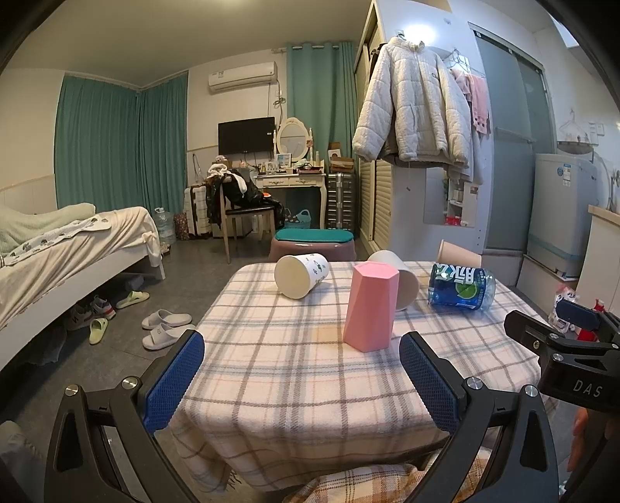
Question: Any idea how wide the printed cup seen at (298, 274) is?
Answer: 9.0 centimetres

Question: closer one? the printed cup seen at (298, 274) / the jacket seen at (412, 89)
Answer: the printed cup

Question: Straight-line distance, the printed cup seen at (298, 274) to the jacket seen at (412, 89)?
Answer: 113.6 centimetres

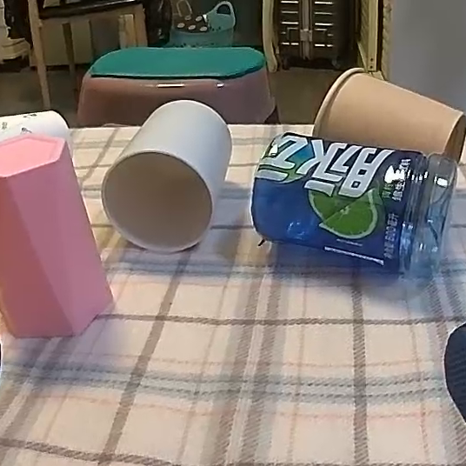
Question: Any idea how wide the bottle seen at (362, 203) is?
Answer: 6.0 centimetres

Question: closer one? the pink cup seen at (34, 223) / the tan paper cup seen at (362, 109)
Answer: the pink cup

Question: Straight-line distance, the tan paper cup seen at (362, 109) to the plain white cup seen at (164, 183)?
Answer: 13.7 centimetres

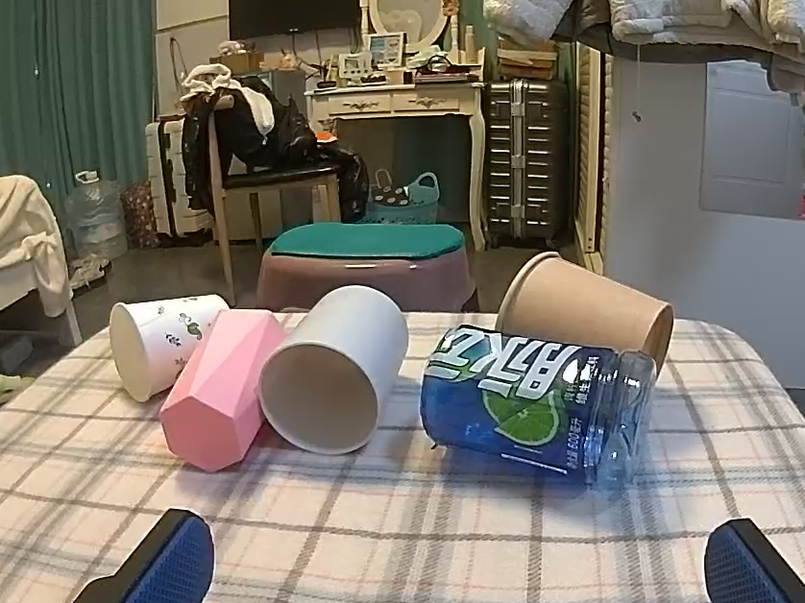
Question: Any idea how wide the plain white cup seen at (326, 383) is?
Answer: 6.3 centimetres

